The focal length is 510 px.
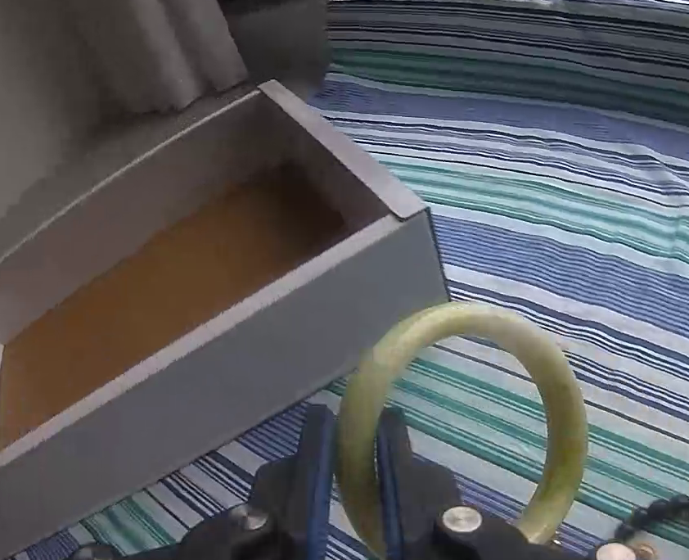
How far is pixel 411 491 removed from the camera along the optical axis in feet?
0.282

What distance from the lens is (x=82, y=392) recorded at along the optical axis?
0.426m

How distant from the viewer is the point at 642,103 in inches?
17.25

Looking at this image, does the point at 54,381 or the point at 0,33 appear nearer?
the point at 54,381

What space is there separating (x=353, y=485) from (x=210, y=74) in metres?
0.843

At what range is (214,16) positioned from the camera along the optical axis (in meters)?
0.744

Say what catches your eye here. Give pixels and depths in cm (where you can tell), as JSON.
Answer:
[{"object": "striped cloth", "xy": [686, 252], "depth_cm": 32.3}, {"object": "dark bead bracelet", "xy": [677, 529]}, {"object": "pale green jade bangle", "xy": [556, 422]}]

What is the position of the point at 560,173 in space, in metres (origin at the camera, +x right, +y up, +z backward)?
(0.197, 0.098, -0.422)

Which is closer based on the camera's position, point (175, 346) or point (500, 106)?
point (175, 346)

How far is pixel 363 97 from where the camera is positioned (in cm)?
62.3

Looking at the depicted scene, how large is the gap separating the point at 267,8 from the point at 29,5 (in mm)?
520

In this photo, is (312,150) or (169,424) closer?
(169,424)

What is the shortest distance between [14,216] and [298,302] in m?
0.802

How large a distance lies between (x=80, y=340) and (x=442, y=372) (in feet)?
1.223

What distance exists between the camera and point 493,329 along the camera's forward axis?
136mm

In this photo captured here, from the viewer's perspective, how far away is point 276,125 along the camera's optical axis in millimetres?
525

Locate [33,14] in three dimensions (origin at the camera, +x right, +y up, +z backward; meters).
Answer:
(-0.625, 0.533, -0.764)

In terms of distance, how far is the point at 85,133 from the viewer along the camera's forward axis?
3.119 feet
